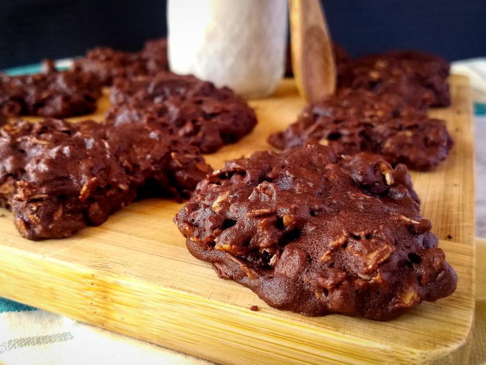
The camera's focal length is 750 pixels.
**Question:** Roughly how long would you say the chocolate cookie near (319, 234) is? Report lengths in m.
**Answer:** about 0.075 m

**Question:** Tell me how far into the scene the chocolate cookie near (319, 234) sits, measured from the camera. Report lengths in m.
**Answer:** about 0.204 m

